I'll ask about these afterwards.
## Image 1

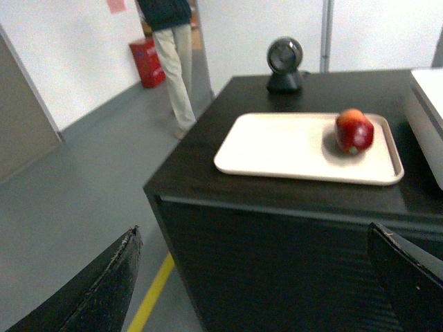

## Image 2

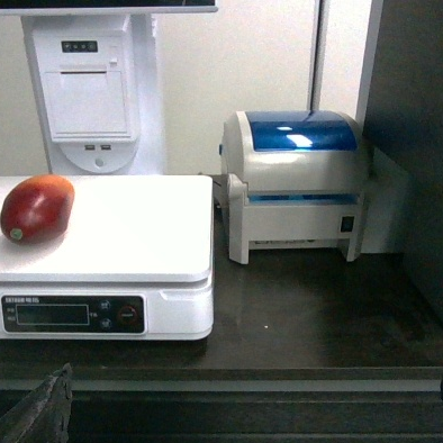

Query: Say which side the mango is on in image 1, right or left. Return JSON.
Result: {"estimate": "right"}
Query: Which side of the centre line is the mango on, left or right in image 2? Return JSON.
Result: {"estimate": "left"}
